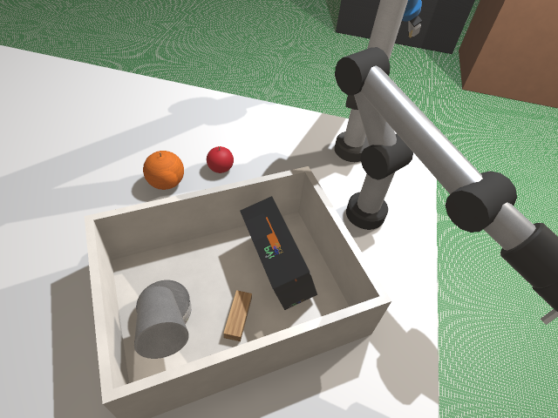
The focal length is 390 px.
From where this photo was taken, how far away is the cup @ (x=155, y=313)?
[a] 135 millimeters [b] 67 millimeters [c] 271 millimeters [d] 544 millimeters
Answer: [d]
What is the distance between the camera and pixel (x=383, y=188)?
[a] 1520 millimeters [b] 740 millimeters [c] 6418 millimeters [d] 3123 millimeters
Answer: [b]
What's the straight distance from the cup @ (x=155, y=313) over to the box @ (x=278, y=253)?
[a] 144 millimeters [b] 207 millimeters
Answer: [b]
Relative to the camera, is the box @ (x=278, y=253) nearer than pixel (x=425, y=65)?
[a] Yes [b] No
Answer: [a]
